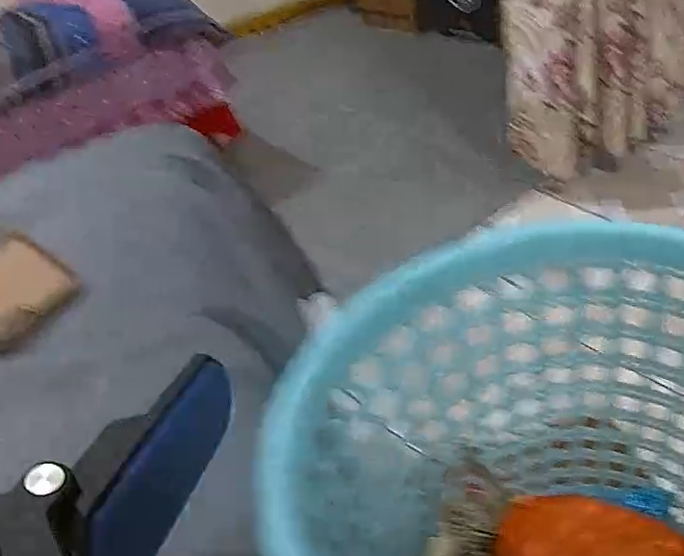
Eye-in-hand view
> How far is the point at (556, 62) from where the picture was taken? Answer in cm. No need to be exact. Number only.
97
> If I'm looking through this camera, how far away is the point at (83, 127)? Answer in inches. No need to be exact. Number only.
48
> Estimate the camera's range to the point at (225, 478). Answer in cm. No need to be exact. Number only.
23
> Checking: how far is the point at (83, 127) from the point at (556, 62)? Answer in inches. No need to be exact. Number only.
40
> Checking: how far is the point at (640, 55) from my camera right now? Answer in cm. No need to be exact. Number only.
105
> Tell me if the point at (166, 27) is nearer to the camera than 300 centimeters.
yes
